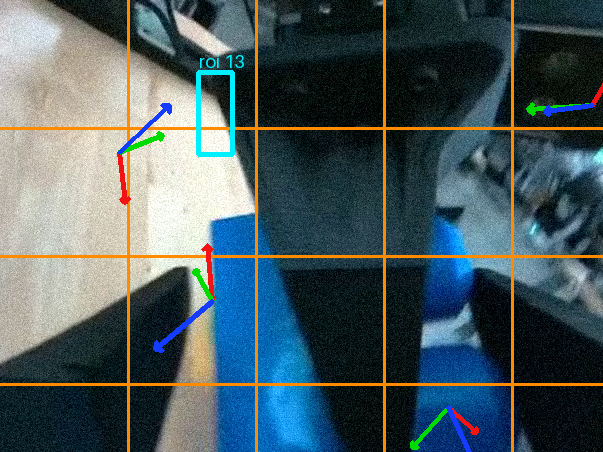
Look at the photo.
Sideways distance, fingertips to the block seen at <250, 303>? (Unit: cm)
Left by 2.1cm
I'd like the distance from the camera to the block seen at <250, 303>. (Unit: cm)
10.0cm
